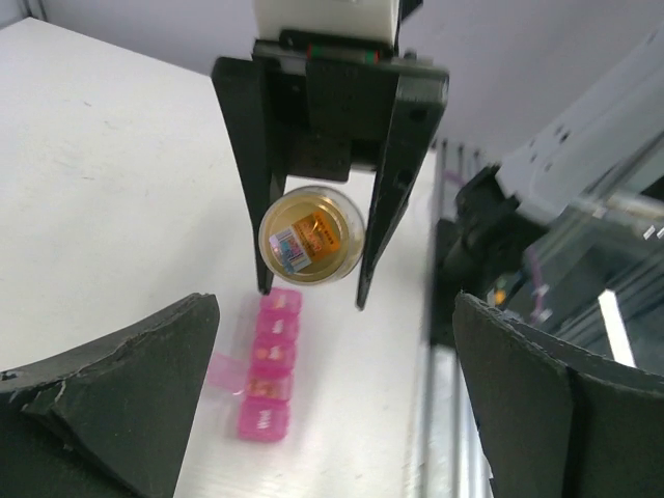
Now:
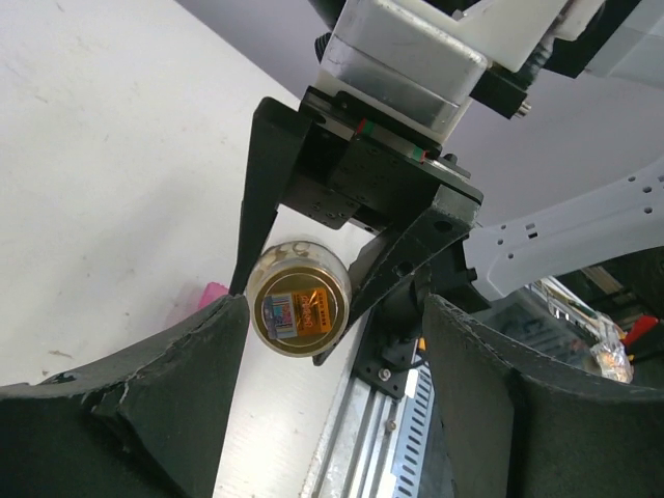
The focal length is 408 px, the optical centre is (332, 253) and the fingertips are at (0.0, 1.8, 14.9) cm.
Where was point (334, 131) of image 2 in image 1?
[291, 71]
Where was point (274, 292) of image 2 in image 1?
[276, 230]
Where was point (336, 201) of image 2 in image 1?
[329, 148]
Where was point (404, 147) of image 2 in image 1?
[355, 57]
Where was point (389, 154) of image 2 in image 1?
[342, 66]
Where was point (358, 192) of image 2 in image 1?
[340, 126]
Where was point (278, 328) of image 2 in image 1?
[292, 261]
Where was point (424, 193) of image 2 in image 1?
[389, 92]
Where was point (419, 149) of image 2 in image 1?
[370, 53]
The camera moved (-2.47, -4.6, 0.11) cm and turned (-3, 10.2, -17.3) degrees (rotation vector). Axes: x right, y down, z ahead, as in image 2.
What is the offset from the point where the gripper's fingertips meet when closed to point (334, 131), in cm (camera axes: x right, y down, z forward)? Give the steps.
Match in image 1: (291, 71)
Lens distortion: small
Without the rotation = (291, 71) rotated by (3, -10.2, 17.3) degrees = (278, 25)
Shift in y = 25 - 131 = -106 px
Pixels from centre = 25 - 253 = -228 px
Depth = (focal length · move down - pixels from centre · move ahead) / shift = (408 · (-4.6) - (-228) · 0.11) / (-106) = (-1876.8 - (-25.08)) / (-106) = -1851.72 / (-106) = 17.5 cm
Right of the camera = (x - centre x) · depth / focal length = (334 - 332) · 17.5 / 408 = 0.1 cm
Down from the camera = (y - centre y) · depth / focal length = (131 - 253) · 17.5 / 408 = -5.2 cm
Offset = (right, down, depth) - fingertips = (0.1, -5.2, 17.5) - (0.0, 1.8, 14.9) = (0.1, -7.0, 2.6) cm
Is that point where the fingertips would close? no
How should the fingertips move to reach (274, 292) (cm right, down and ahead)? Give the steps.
Match in image 1: (276, 230)
Lens distortion: small
Without the rotation = (276, 230) rotated by (3, -10.2, 17.3) degrees = (213, 180)
Shift in y = 180 - 292 = -112 px
Pixels from centre = 180 - 253 = -73 px
Depth = (focal length · move down - pixels from centre · move ahead) / shift = (408 · (-4.6) - (-73) · 0.11) / (-112) = (-1876.8 - (-8.03)) / (-112) = -1868.77 / (-112) = 16.7 cm
Right of the camera = (x - centre x) · depth / focal length = (274 - 332) · 16.7 / 408 = -2.4 cm
Down from the camera = (y - centre y) · depth / focal length = (292 - 253) · 16.7 / 408 = 1.6 cm
Offset = (right, down, depth) - fingertips = (-2.4, 1.6, 16.7) - (0.0, 1.8, 14.9) = (-2.4, -0.2, 1.8) cm
Is that point where the fingertips would close? maybe
